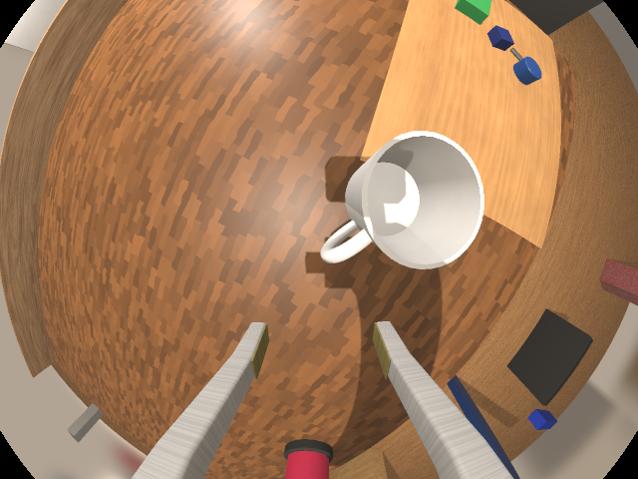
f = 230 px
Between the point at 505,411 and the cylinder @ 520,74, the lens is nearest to the cylinder @ 520,74.
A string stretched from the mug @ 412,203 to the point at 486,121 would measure one hundred fifty-four millimetres.
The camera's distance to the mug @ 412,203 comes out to two hundred twenty-two millimetres.
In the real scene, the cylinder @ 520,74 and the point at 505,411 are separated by two thousand four hundred seventy-five millimetres, point to point.
